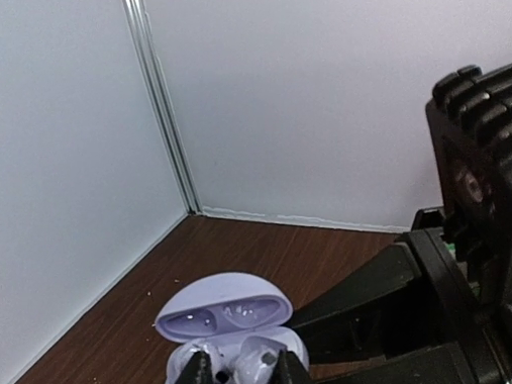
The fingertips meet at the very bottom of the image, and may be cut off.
How far the fingers are from the earbud @ (258, 370)? [inches]
=> about 0.3 inches
Current distance from fingertips to the case @ (227, 313)? [inches]
=> about 0.7 inches
